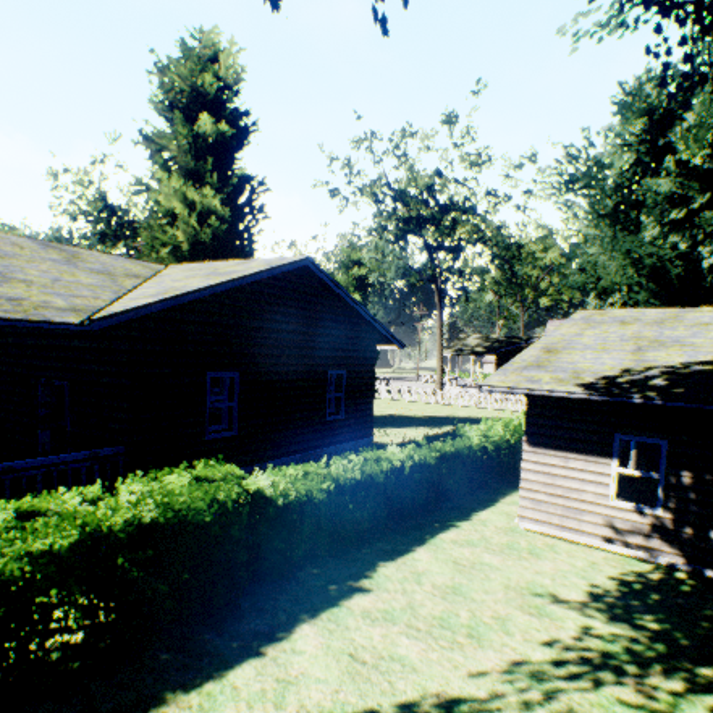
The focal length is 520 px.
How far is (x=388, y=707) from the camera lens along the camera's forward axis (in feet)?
19.3

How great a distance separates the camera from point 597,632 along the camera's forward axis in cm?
774

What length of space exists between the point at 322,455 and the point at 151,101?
23.1 meters

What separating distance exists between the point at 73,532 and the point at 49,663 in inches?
56.6

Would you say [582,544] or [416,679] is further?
[582,544]

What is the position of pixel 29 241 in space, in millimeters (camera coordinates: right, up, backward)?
(-8166, 2817, -13317)

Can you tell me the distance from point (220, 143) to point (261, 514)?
77.8ft

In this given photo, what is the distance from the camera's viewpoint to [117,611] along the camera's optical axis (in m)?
6.43

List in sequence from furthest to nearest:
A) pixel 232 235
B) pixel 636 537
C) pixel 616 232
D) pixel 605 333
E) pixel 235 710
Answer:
pixel 232 235 → pixel 616 232 → pixel 605 333 → pixel 636 537 → pixel 235 710

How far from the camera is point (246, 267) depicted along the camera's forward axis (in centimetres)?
1382

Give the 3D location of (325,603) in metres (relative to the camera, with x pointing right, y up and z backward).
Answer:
(-0.51, -4.15, -8.37)

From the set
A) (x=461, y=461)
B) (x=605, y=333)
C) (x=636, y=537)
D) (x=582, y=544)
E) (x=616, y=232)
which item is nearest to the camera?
(x=636, y=537)

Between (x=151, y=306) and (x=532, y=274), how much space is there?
65802 mm

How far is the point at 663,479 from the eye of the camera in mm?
10573

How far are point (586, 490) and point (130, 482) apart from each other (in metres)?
9.58

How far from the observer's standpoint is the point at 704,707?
19.9 ft

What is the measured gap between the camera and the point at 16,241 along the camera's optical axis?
12808 millimetres

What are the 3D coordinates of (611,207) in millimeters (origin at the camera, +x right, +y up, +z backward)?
(12423, 7123, -25539)

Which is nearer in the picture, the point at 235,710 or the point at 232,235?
the point at 235,710

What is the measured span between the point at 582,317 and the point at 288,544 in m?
11.6

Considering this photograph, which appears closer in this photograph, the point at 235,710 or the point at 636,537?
the point at 235,710

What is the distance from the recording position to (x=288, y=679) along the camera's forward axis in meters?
6.34

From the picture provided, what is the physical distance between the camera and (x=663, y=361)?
37.1ft
